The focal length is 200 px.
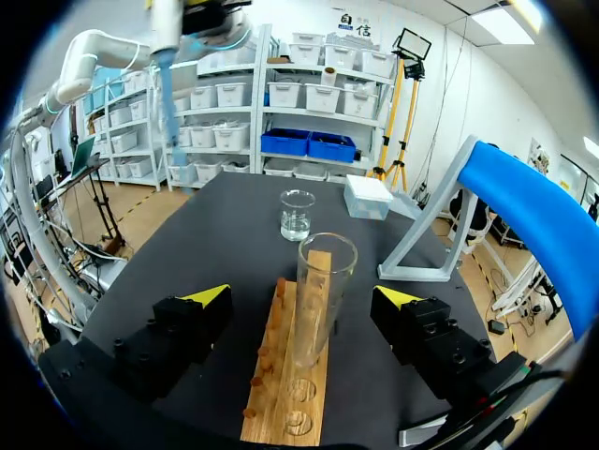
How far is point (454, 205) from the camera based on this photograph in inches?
52.42

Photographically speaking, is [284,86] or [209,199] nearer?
[209,199]

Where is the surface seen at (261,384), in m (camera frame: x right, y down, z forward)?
(-0.039, 0.154, 0.132)

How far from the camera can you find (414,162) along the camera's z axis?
211.7 cm

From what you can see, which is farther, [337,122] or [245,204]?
[337,122]

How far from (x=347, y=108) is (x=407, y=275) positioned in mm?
1566

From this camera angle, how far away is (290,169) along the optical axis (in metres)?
1.958

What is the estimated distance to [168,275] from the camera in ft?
0.893

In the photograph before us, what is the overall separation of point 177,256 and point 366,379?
364 millimetres

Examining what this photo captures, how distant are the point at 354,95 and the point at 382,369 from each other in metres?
1.737

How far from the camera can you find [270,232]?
403 mm

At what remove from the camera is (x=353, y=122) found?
78.76 inches

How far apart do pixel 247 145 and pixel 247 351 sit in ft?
6.219

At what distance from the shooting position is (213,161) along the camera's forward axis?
2118 millimetres

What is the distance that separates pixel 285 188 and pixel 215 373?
0.506 m

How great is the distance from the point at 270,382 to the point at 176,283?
21.5cm

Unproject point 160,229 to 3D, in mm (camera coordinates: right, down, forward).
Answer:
(-325, 23, 364)

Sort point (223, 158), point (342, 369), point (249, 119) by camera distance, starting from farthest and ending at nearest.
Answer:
point (223, 158) > point (249, 119) > point (342, 369)

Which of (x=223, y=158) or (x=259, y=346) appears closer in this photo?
(x=259, y=346)

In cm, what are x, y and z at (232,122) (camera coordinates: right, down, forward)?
(-68.8, -93.9, 166.7)

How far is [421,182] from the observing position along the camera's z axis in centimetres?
224.7

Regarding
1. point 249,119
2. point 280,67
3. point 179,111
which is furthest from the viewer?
point 249,119

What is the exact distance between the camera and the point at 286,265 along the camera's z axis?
33.1 centimetres
